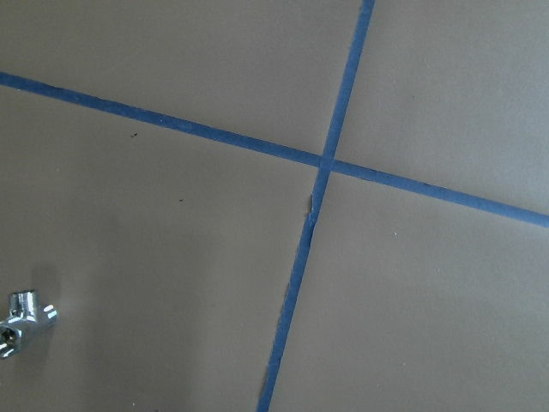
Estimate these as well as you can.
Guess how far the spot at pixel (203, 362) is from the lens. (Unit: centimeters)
about 33.4 cm
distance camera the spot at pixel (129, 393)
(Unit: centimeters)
about 33.1 cm
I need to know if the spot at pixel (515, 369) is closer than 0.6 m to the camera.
yes
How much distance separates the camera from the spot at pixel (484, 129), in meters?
about 0.341 m
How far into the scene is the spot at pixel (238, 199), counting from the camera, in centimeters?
about 33.1 cm
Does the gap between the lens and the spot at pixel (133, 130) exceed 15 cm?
yes
